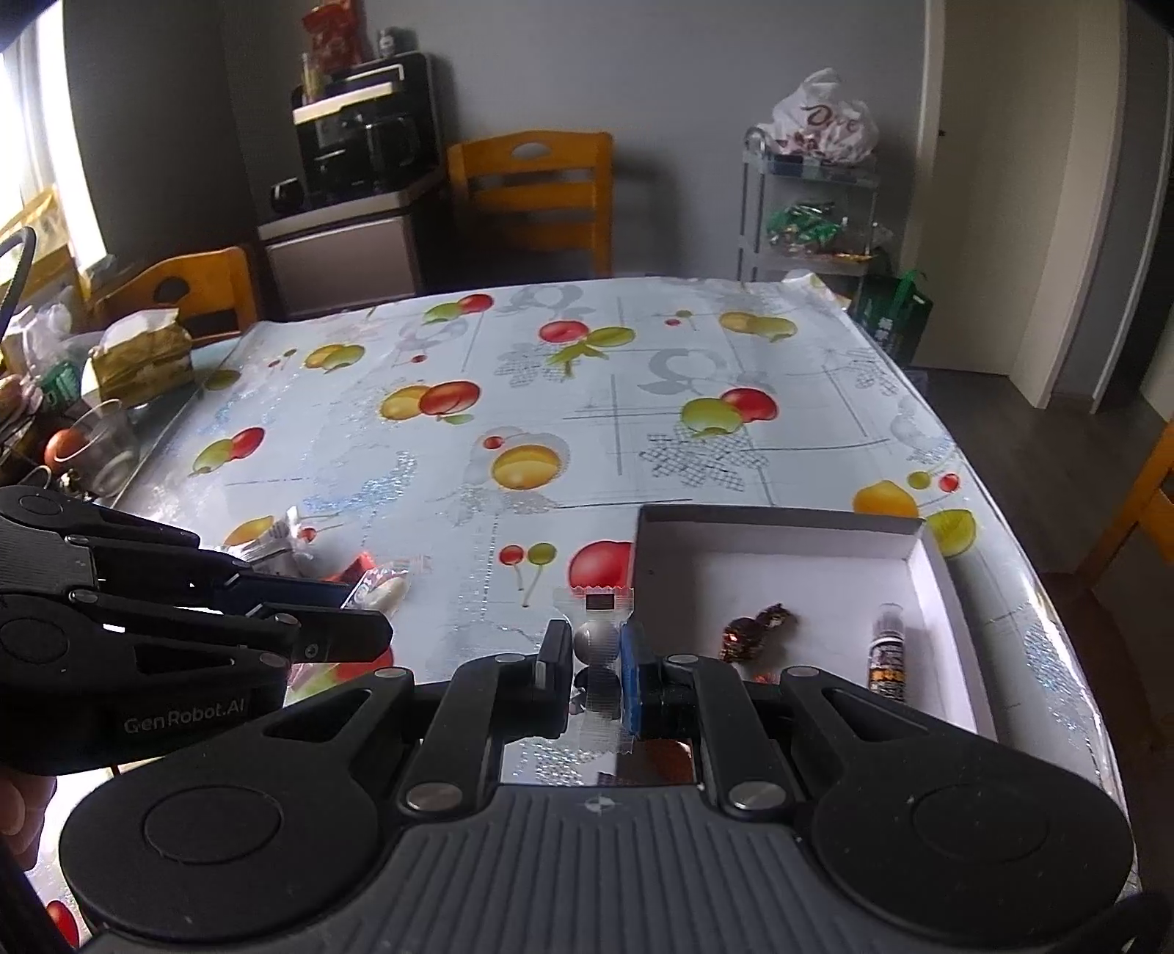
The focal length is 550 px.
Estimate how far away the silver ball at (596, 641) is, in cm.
14.0
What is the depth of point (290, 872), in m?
0.038
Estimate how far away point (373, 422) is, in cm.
48.5
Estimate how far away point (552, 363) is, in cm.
53.6
